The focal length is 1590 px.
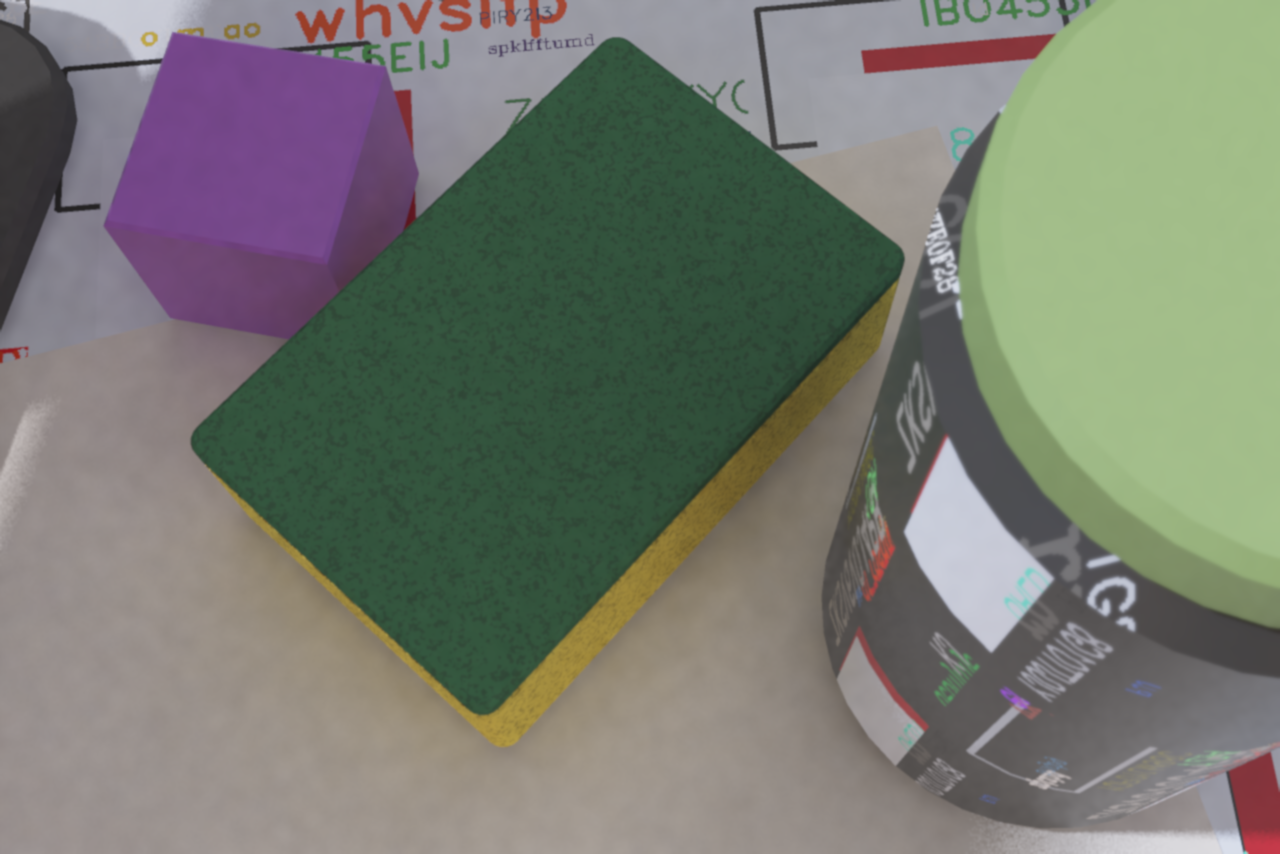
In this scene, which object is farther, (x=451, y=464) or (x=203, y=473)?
(x=203, y=473)

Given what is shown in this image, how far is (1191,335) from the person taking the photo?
0.492ft

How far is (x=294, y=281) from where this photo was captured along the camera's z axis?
0.291m

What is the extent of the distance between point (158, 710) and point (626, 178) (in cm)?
13.1

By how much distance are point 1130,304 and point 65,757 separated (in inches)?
8.66

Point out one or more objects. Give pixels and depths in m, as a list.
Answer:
- sponge [555, 383]: 0.274 m

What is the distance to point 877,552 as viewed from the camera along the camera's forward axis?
221 millimetres

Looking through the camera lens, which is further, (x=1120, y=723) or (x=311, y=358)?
(x=311, y=358)

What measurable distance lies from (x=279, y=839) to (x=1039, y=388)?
0.617 ft

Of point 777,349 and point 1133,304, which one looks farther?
point 777,349

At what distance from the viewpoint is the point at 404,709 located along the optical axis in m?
0.294

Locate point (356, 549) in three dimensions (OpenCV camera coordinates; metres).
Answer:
(-0.047, 0.020, 0.264)

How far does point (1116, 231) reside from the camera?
0.154 m

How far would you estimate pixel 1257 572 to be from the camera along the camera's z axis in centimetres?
14.3

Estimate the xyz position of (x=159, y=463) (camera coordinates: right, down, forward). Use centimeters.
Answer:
(-9.4, 0.7, 31.2)

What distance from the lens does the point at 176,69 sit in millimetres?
295

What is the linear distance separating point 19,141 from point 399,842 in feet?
0.535

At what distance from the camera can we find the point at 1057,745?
0.213 metres
